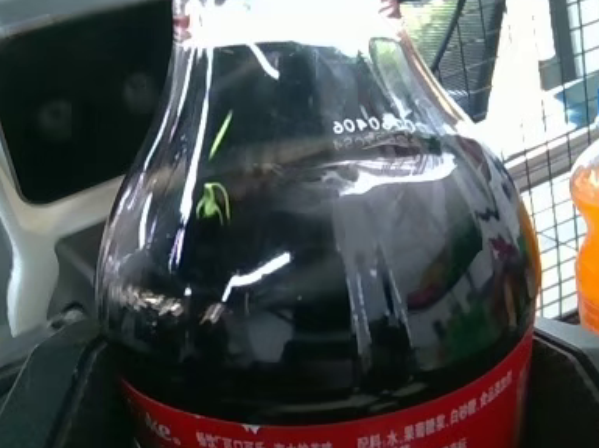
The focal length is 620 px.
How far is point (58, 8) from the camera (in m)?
0.11
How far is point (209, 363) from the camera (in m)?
0.06
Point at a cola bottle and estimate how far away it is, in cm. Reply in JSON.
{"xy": [380, 405], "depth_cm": 6.1}
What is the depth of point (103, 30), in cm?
11.0
